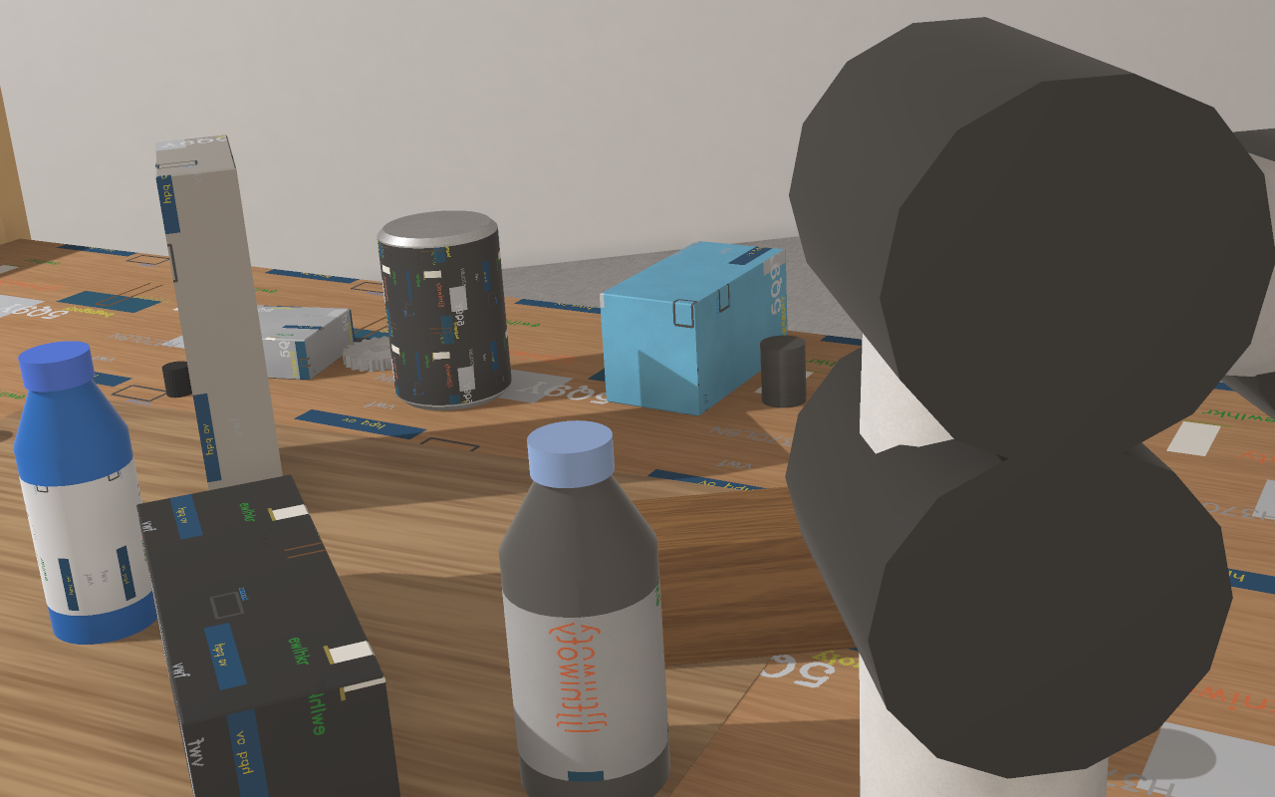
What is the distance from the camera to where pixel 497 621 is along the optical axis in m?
0.706

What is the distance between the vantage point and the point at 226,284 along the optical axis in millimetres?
783

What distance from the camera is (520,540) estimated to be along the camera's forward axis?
0.543 m

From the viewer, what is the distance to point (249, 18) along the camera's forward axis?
3789 millimetres

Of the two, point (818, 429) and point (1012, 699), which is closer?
point (1012, 699)

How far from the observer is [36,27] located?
3.698 meters

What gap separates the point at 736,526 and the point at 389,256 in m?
0.363

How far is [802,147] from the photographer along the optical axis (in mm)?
411

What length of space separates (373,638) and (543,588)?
189 millimetres

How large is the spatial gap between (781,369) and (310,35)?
3166 millimetres

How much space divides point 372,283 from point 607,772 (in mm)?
736

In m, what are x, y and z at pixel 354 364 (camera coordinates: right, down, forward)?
(-0.190, -0.023, 1.039)

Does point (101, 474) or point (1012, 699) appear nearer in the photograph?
point (1012, 699)

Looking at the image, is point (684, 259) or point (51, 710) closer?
point (51, 710)

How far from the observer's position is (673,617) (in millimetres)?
653

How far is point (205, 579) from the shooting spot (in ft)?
1.977

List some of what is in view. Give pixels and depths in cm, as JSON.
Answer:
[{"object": "box", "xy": [265, 649], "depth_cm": 54.9}]

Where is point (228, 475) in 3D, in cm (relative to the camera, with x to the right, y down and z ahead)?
(-21.5, 4.1, 81.7)
